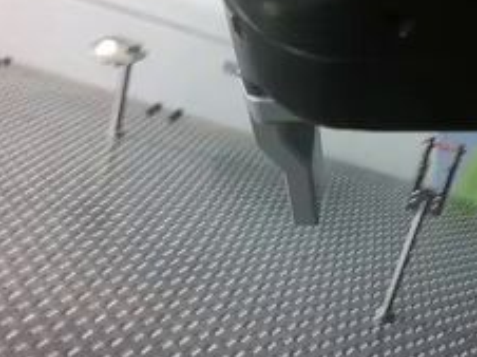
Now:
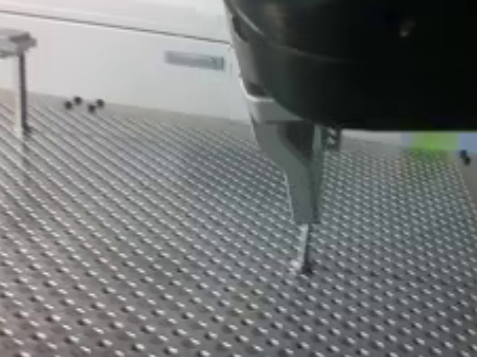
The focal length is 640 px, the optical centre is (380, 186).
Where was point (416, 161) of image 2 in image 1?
[470, 215]
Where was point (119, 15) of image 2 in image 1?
[182, 18]
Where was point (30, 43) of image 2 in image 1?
[139, 56]
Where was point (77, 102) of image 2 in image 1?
[157, 108]
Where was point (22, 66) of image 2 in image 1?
[127, 76]
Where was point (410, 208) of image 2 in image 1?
[469, 265]
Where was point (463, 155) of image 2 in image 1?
out of view
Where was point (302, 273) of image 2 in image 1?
[385, 323]
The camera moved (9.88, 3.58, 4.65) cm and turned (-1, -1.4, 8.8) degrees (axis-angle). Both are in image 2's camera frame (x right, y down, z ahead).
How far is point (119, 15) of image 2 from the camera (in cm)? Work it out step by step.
In image 1: (182, 18)
Lens distortion: small
Corrected for the turn = (182, 18) rotated by (1, 1.4, -8.8) degrees = (174, 38)
Parallax in x = 174 - 119 = 55 px
Pixels from centre = 174 - 380 = -206 px
Depth = (focal length · move right - pixels from centre · move ahead) / parallax = (640 · 9.88 - (-206) · 4.65) / 55 = (6323.2 - (-957.9)) / 55 = 7281.1 / 55 = 132.4 cm
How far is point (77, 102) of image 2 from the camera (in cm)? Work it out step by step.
In image 1: (157, 108)
Lens distortion: small
Corrected for the turn = (157, 108) rotated by (1, 1.4, -8.8) degrees = (164, 131)
Parallax in x = 164 - 77 = 87 px
Pixels from centre = 164 - 380 = -216 px
Depth = (focal length · move right - pixels from centre · move ahead) / parallax = (640 · 9.88 - (-216) · 4.65) / 87 = (6323.2 - (-1004.4)) / 87 = 7327.6 / 87 = 84.2 cm
